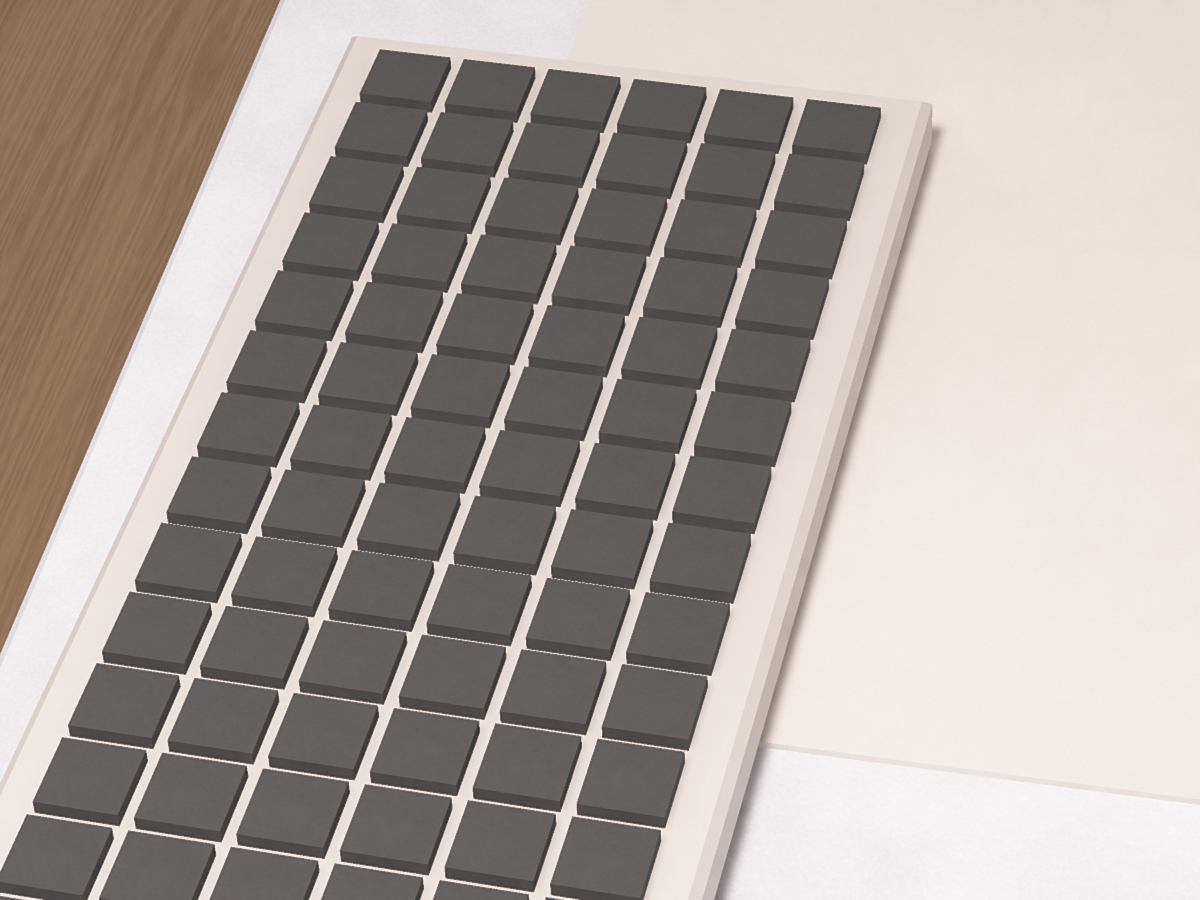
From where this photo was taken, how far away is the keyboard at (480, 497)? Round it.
Around 75 cm.
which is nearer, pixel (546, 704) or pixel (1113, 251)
Pixel (546, 704).
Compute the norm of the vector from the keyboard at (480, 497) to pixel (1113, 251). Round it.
Around 16 cm.
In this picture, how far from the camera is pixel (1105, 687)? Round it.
Around 73 cm.
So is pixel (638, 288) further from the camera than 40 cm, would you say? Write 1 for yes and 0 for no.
1
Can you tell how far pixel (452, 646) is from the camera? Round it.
Around 72 cm.
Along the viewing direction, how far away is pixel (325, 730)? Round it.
Around 71 cm.
